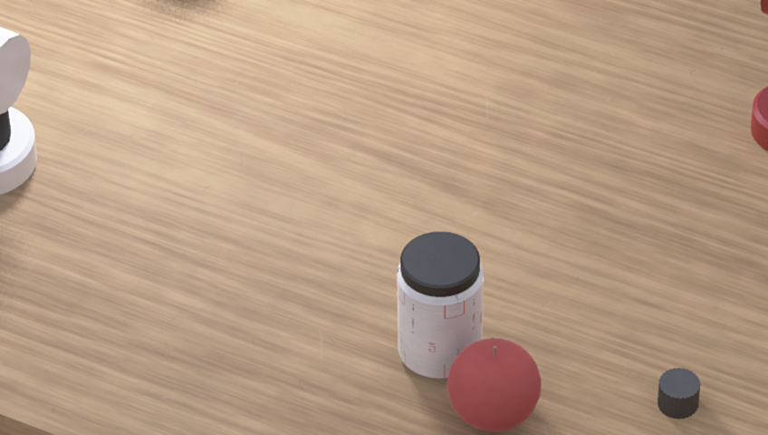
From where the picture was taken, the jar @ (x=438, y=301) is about 8.9ft away.
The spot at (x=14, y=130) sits 9.7ft from the camera.
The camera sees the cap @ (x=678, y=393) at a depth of 8.9ft.
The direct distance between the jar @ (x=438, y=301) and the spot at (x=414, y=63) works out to 1.4ft.
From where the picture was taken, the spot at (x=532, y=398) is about 8.8ft away.
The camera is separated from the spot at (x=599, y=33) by 10.2ft.
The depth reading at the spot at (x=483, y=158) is 9.8ft.
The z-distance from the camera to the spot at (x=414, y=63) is 10.1ft.
